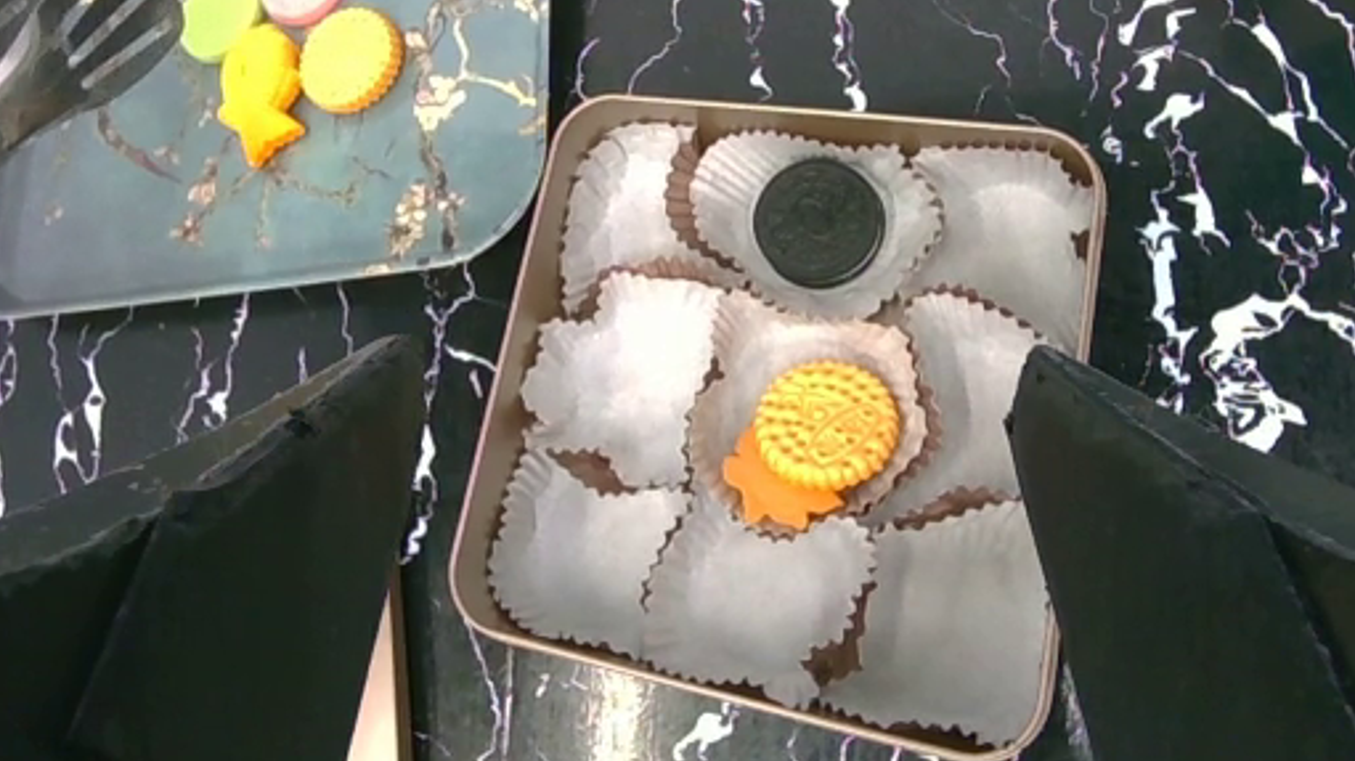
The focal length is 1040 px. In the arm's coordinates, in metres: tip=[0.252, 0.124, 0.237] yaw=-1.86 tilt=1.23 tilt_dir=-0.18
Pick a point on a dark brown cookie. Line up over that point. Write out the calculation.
Dark brown cookie: at (818, 221)
Going straight down, the gripper lands at: (904, 499)
Gap right in the picture ≈ -0.025 m
Gap up in the picture ≈ 0.098 m
Picture right, in the arm's axes = (cos(yaw), sin(yaw)) = (cos(-1.86), sin(-1.86)) = (-0.285, -0.958)
Picture up, in the arm's axes = (-sin(yaw), cos(yaw)) = (0.958, -0.285)
Move = gap right × picture right + gap up × picture up = -0.025 × (-0.285, -0.958) + 0.098 × (0.958, -0.285) = (0.101, -0.004) m
Target = tip + move = (0.252, 0.124) + (0.101, -0.004) = (0.353, 0.120) m
Length of the move = √(0.101² + (-0.004)²) = 0.101 m
Lined up before the move (within 0.02 m)? 0.101 ≥ 0.02, so no
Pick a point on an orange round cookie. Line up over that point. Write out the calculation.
Orange round cookie: at (823, 425)
Going straight down, the gripper lands at: (904, 499)
Gap right in the picture ≈ -0.025 m
Gap up in the picture ≈ 0.024 m
Picture right, in the arm's axes = (cos(yaw), sin(yaw)) = (cos(-1.86), sin(-1.86)) = (-0.285, -0.958)
Picture up, in the arm's axes = (-sin(yaw), cos(yaw)) = (0.958, -0.285)
Move = gap right × picture right + gap up × picture up = -0.025 × (-0.285, -0.958) + 0.024 × (0.958, -0.285) = (0.030, 0.017) m
Target = tip + move = (0.252, 0.124) + (0.030, 0.017) = (0.282, 0.141) m
Length of the move = √(0.030² + 0.017²) = 0.034 m
Lined up before the move (within 0.02 m)? 0.034 ≥ 0.02, so no
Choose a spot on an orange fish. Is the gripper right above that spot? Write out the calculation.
Orange fish: at (258, 96)
Going straight down, the gripper lands at: (904, 499)
Gap right in the picture ≈ -0.268 m
Gap up in the picture ≈ 0.178 m
Picture right, in the arm's axes = (cos(yaw), sin(yaw)) = (cos(-1.86), sin(-1.86)) = (-0.285, -0.958)
Picture up, in the arm's axes = (-sin(yaw), cos(yaw)) = (0.958, -0.285)
Move = gap right × picture right + gap up × picture up = -0.268 × (-0.285, -0.958) + 0.178 × (0.958, -0.285) = (0.247, 0.206) m
Target = tip + move = (0.252, 0.124) + (0.247, 0.206) = (0.499, 0.330) m
Length of the move = √(0.247² + 0.206²) = 0.322 m
Lined up (within 0.02 m)? 0.322 ≥ 0.02, so no
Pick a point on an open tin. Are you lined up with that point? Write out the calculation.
Open tin: at (521, 388)
Going straight down, the gripper lands at: (904, 499)
Gap right in the picture ≈ -0.127 m
Gap up in the picture ≈ 0.039 m
Picture right, in the arm's axes = (cos(yaw), sin(yaw)) = (cos(-1.86), sin(-1.86)) = (-0.285, -0.958)
Picture up, in the arm's axes = (-sin(yaw), cos(yaw)) = (0.958, -0.285)
Move = gap right × picture right + gap up × picture up = -0.127 × (-0.285, -0.958) + 0.039 × (0.958, -0.285) = (0.074, 0.111) m
Target = tip + move = (0.252, 0.124) + (0.074, 0.111) = (0.326, 0.235) m
Length of the move = √(0.074² + 0.111²) = 0.133 m
Lined up (within 0.02 m)? 0.133 ≥ 0.02, so no
